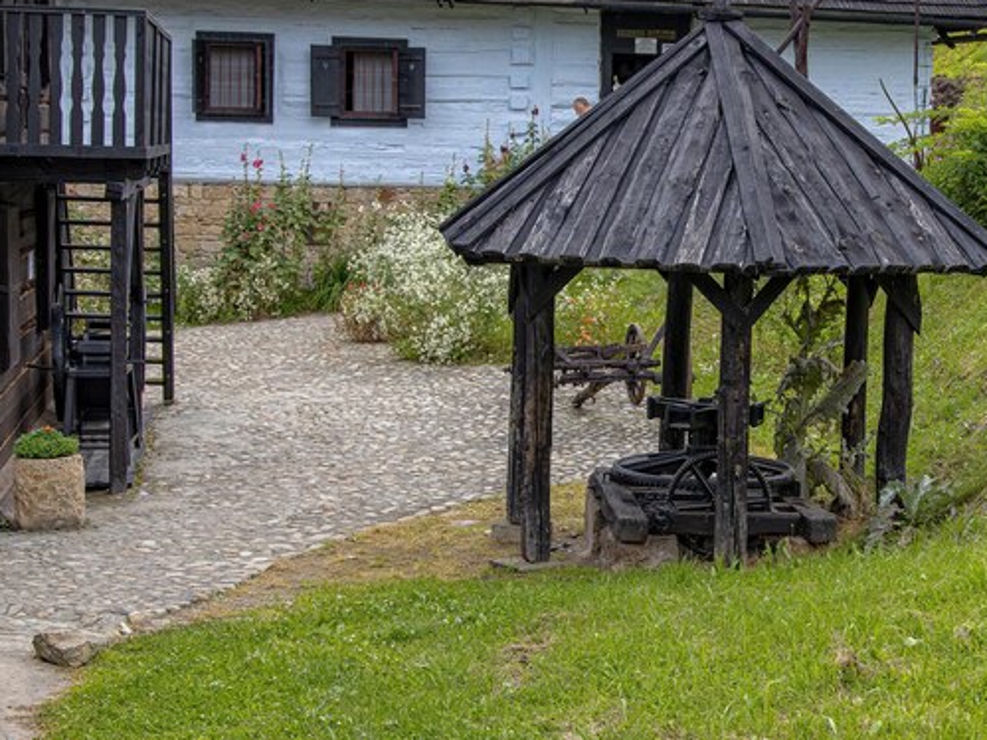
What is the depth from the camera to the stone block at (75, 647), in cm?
822.7
